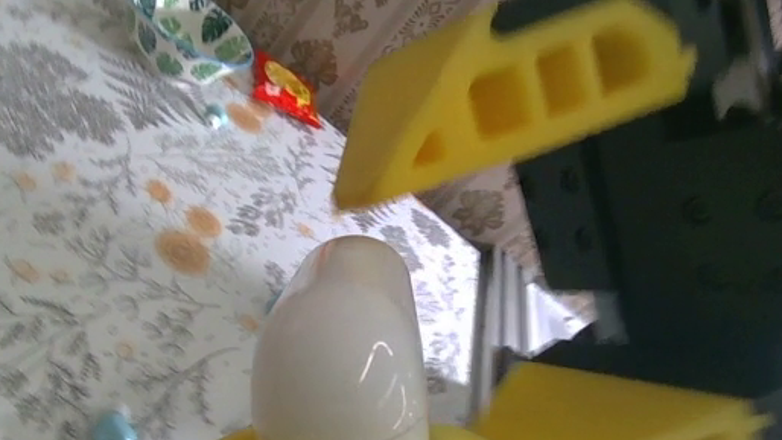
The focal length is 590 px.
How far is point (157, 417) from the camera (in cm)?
31.1
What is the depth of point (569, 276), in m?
0.165
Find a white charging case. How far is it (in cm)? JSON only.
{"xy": [341, 399], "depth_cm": 6.3}
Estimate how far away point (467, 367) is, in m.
0.541
